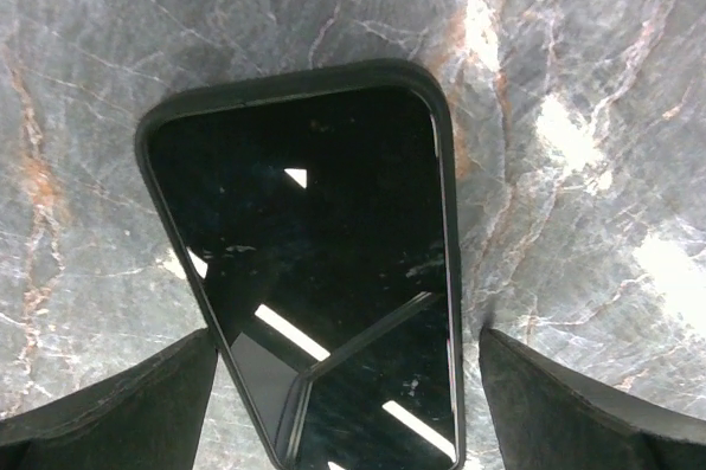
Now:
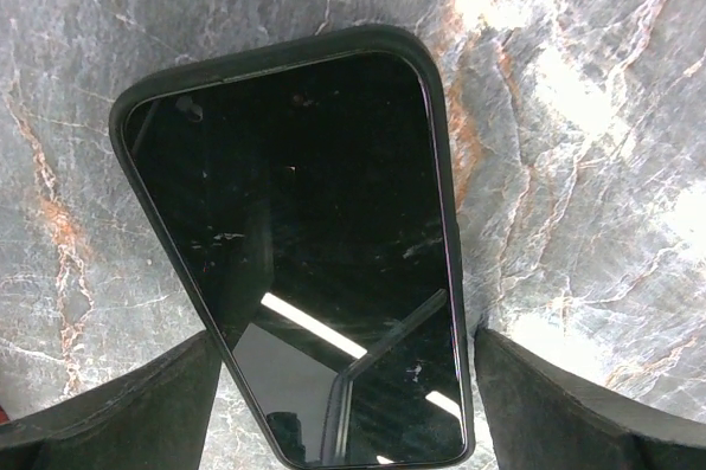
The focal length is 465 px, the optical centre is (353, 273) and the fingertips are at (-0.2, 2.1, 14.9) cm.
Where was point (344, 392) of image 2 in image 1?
[302, 393]
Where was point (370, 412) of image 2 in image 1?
[326, 415]
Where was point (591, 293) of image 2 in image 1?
[556, 314]
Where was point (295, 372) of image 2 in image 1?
[260, 369]
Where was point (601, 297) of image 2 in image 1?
[565, 320]
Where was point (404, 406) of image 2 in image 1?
[361, 412]
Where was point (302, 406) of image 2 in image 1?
[262, 403]
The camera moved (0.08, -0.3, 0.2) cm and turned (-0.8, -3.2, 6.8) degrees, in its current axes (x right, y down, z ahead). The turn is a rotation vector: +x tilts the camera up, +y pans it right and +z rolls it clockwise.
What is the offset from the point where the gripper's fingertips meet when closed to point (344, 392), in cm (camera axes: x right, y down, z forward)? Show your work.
Match in image 1: (302, 393)
Lens distortion: small
With the camera's turn undone = (302, 393) rotated by (0.8, 3.2, -6.8) degrees = (342, 389)
Parallax in y = 389 − 392 = -3 px, too small to triangulate
Depth ≈ 15.6 cm
Right of the camera = (x − centre x) × depth / focal length = (344 − 353) × 15.6 / 465 = -0.3 cm
Down from the camera = (y − centre y) × depth / focal length = (392 − 273) × 15.6 / 465 = 4.0 cm
From the fingertips = (right, down, depth) − fingertips = (-0.3, 4.0, 15.6) − (-0.2, 2.1, 14.9) = (-0.1, 1.9, 0.7) cm
If I closed now, would that point be between the fingertips? maybe
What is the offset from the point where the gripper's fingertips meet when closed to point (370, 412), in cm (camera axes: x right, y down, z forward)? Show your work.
Match in image 1: (326, 415)
Lens distortion: small
With the camera's turn undone = (326, 415) rotated by (0.8, 3.2, -6.8) degrees = (369, 408)
Parallax in y = 408 − 412 = -4 px, too small to triangulate
Depth ≈ 16.1 cm
Right of the camera = (x − centre x) × depth / focal length = (370 − 353) × 16.1 / 465 = 0.6 cm
Down from the camera = (y − centre y) × depth / focal length = (412 − 273) × 16.1 / 465 = 4.8 cm
From the fingertips = (right, down, depth) − fingertips = (0.6, 4.8, 16.1) − (-0.2, 2.1, 14.9) = (0.8, 2.7, 1.2) cm
If I closed now, would that point be between the fingertips? no
